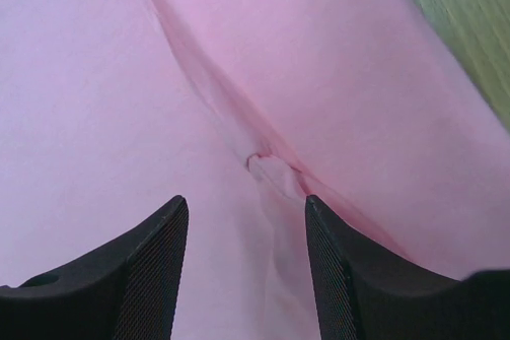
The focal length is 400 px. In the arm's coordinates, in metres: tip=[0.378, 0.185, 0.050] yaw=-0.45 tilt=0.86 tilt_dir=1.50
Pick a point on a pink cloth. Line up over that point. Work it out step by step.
Pink cloth: pixel (235, 59)
Where the gripper would land: (273, 190)
Offset right in the picture ≈ -0.018 m
Offset up in the picture ≈ 0.059 m
Picture right, in the arm's axes = (cos(yaw), sin(yaw)) = (cos(-0.45), sin(-0.45)) = (0.900, -0.435)
Picture up, in the arm's axes = (-sin(yaw), cos(yaw)) = (0.435, 0.900)
Move = offset right · picture right + offset up · picture up = -0.018 · (0.900, -0.435) + 0.059 · (0.435, 0.900) = (0.009, 0.061) m
Goal = tip + move = (0.378, 0.185) + (0.009, 0.061) = (0.387, 0.246) m
Length of the move = √(0.009² + 0.061²) = 0.062 m
Lined up before moving (within 0.02 m)? 0.062 ≥ 0.02, so no
